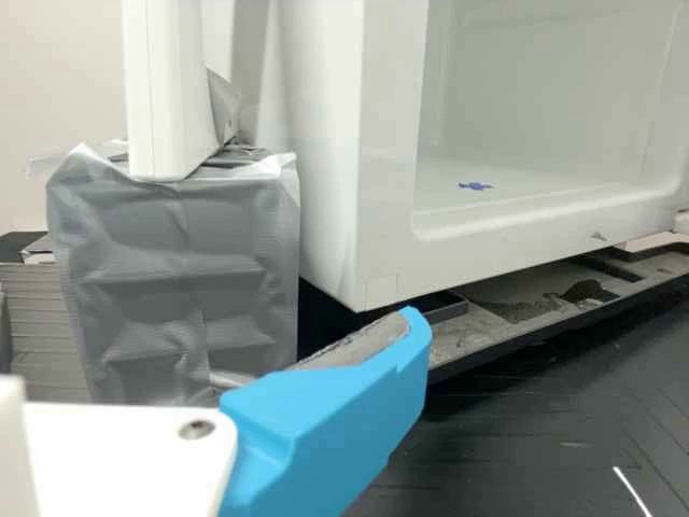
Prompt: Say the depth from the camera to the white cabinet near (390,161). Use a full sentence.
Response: Looking through the camera, the white cabinet near (390,161) is about 217 millimeters away.

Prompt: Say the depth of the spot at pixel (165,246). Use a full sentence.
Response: Looking through the camera, the spot at pixel (165,246) is about 196 millimeters away.

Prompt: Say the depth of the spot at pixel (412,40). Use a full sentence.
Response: Looking through the camera, the spot at pixel (412,40) is about 202 millimeters away.

